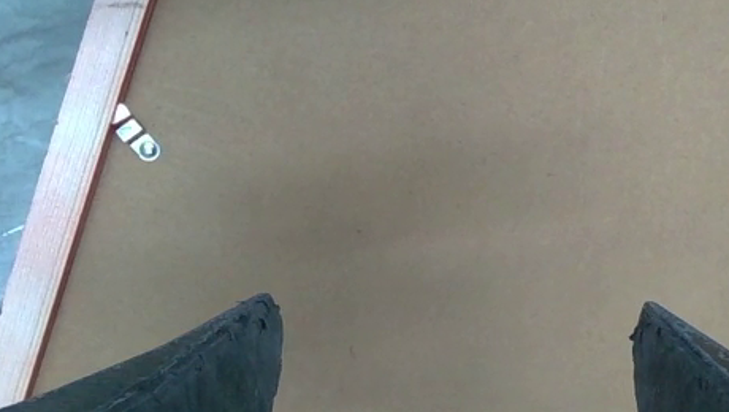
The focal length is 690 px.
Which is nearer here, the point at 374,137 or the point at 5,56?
the point at 374,137

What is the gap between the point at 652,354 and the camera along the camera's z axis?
12.3 cm

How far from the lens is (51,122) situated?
0.981 feet

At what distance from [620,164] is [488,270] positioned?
71mm

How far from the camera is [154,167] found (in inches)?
10.85

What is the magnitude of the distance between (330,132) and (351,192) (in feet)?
0.084

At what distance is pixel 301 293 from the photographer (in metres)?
0.290

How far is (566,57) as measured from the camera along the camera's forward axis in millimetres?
256

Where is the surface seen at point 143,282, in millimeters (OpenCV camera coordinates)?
(-84, 30, 282)

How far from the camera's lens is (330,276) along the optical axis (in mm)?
290

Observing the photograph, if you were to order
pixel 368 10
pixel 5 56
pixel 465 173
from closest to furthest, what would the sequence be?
pixel 368 10, pixel 465 173, pixel 5 56

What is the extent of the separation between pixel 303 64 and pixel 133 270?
0.338 feet

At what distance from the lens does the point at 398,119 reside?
26.9cm

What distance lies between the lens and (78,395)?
0.319 feet

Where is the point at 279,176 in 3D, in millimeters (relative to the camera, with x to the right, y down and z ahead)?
(-32, -11, 278)

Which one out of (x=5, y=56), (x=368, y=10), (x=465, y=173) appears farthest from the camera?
(x=5, y=56)

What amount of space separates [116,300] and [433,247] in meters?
0.125

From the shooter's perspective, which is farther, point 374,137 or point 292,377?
point 292,377

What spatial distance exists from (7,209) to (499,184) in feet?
0.636

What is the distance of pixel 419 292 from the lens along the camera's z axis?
294 mm

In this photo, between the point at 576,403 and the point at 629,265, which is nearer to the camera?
the point at 629,265

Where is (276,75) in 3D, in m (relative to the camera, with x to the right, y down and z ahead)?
(-0.031, -0.048, 0.265)

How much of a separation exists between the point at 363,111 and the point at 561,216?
9.3 centimetres
